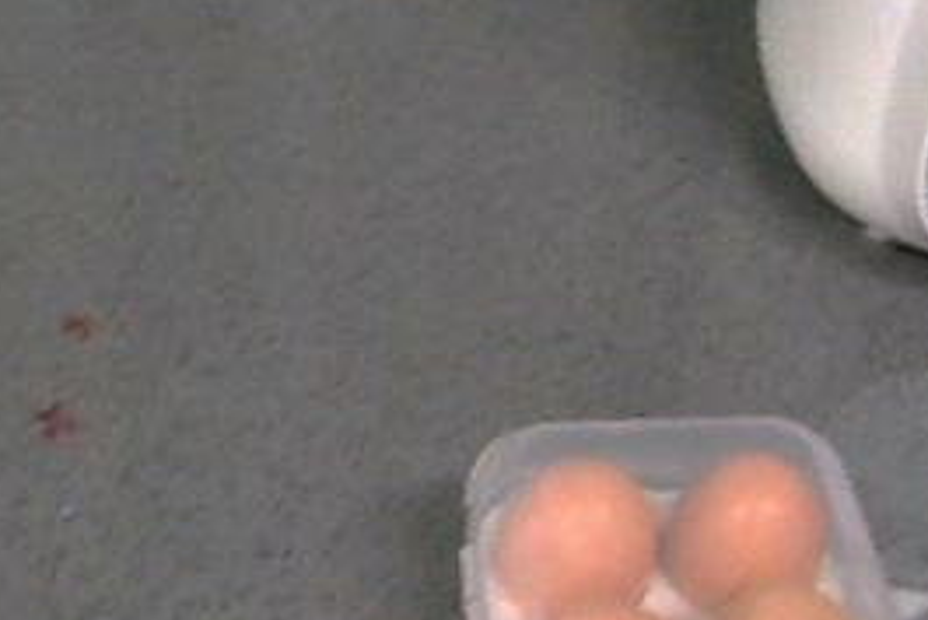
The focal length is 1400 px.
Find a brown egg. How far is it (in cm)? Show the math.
Position in the image: (744, 527)
Opposite edges: (661, 552), (822, 501)
Size in the image = √((822 − 661)² + (552 − 501)²) = 169 px
Real size ≈ 4.3 cm
Distance from the camera = focal length × real size ÷ size in the image = 1400 × 4.3 ÷ 169 = 35.6 cm
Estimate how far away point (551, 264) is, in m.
0.52
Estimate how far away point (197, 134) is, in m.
0.57
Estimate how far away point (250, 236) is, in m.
0.52
